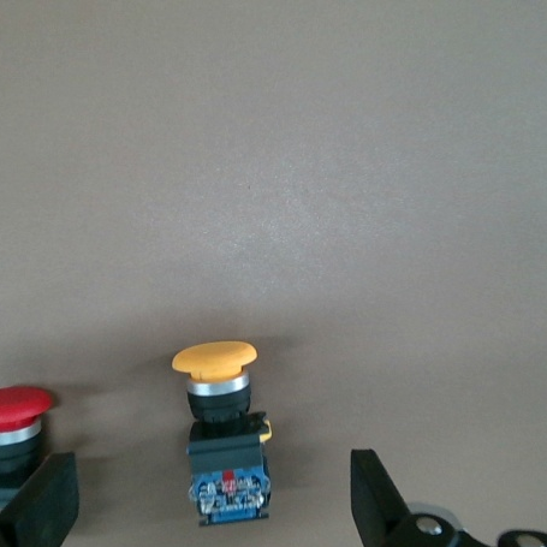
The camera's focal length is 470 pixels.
Report the depth value at the red-capped button at (x=5, y=409).
Answer:
213 mm.
Report the depth value at the yellow button at (x=219, y=361).
Answer:
217 mm.
How long would the yellow button at (x=219, y=361) be if I held it up to a ruler?
Answer:
37 mm.
